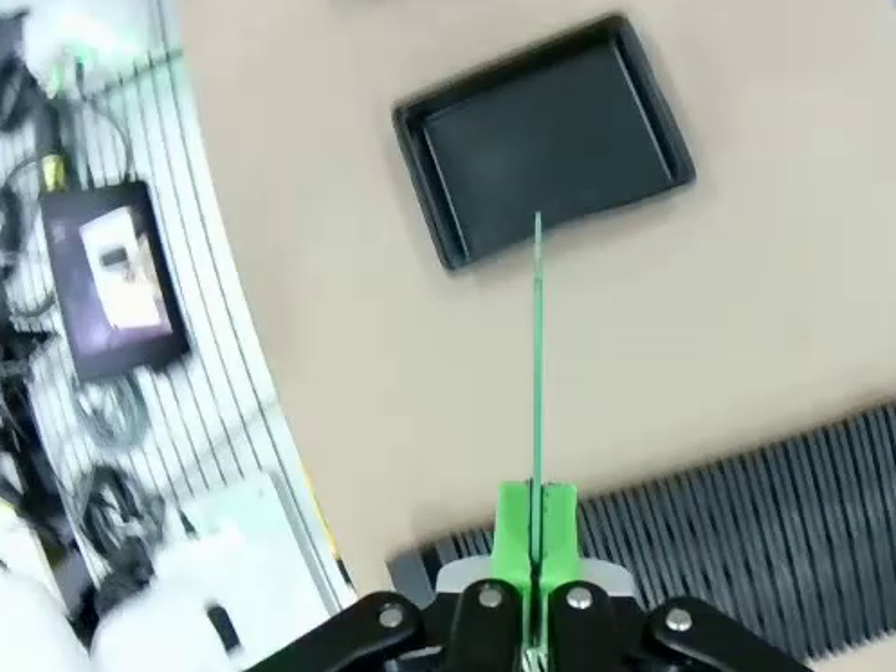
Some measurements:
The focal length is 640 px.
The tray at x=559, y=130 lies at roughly 0.467 m from the camera.
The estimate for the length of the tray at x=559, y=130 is 0.191 m.
